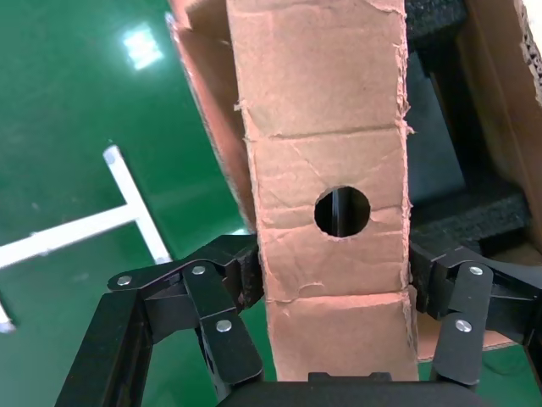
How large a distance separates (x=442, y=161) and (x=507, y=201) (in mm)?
123

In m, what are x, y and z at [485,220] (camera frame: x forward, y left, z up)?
(0.431, -0.264, -0.020)

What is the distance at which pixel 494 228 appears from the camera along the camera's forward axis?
43.1 centimetres

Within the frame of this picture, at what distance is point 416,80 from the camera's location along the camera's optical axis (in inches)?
19.91

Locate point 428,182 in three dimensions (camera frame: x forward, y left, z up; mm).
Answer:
(534, -235, 31)

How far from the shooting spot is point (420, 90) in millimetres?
507

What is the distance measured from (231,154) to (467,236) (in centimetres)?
30.6

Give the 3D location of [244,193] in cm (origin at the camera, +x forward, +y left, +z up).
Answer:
(36.8, 2.5, 0.9)

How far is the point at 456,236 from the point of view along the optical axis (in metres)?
0.444

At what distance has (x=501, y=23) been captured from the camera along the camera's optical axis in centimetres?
29.9

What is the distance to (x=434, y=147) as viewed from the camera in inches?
20.54

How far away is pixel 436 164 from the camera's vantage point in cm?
52.6

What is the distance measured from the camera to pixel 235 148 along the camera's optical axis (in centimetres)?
37.8

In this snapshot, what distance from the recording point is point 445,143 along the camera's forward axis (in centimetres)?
51.6
